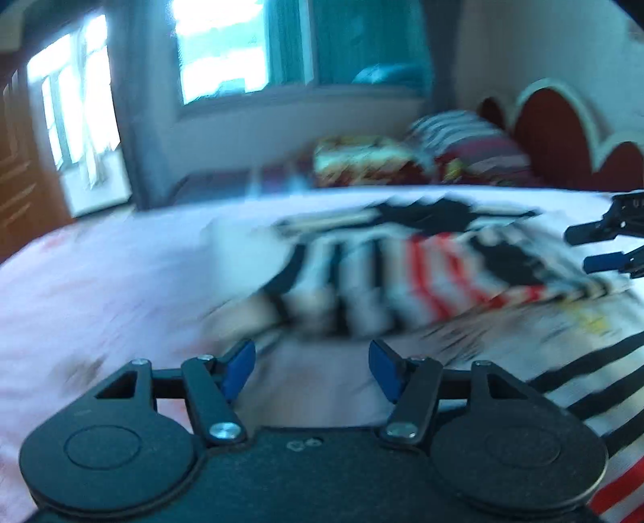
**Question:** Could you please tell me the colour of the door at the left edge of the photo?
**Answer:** Brown

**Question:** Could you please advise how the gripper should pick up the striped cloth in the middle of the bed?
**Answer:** Pinch an edge gently and lift slowly.

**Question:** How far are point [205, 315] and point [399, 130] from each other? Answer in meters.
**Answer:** 1.89

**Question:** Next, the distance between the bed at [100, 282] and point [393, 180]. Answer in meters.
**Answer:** 1.18

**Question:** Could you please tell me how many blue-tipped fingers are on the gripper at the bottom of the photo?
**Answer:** There are two blue-tipped fingers on that gripper.

